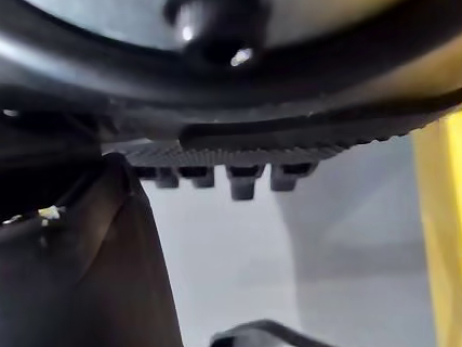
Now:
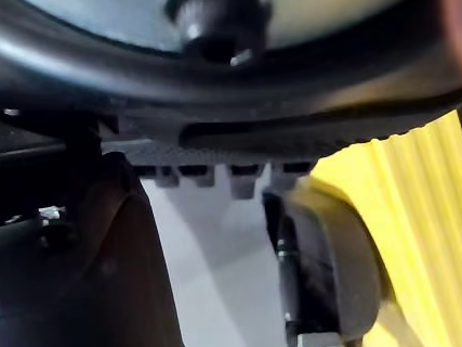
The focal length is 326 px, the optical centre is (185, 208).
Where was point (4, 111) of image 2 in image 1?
on the gripper
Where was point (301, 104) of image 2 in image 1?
on the gripper
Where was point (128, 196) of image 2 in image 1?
on the gripper
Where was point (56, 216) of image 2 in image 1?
on the gripper
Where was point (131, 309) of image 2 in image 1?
on the gripper
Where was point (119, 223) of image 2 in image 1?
on the gripper
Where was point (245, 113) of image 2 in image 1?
on the gripper
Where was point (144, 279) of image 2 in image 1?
on the gripper
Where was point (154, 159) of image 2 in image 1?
on the gripper
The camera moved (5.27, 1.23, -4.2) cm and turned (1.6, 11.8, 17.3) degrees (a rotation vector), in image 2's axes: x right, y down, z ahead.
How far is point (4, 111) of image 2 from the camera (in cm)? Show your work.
Match in image 1: it moves with the camera, so can't triangulate
Depth ≈ 6.5 cm
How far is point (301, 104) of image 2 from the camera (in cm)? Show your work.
Match in image 1: it moves with the camera, so can't triangulate
Depth ≈ 5.9 cm
